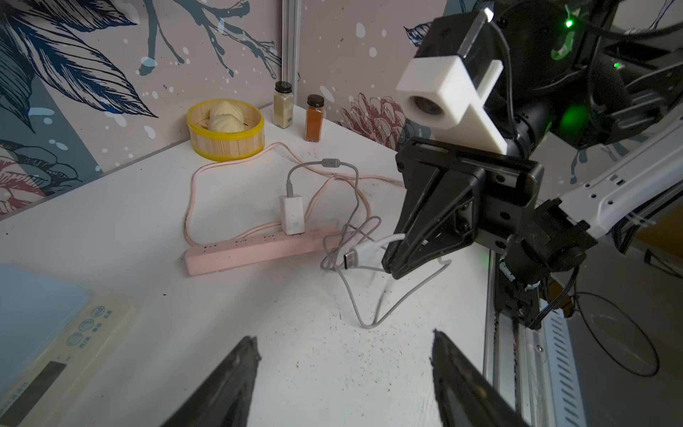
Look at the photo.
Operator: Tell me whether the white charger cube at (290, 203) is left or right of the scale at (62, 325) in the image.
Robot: right
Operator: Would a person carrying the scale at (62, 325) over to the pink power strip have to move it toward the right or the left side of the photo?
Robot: right
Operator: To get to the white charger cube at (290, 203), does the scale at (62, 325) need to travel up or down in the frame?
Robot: up
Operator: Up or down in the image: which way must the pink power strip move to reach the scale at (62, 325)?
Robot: down
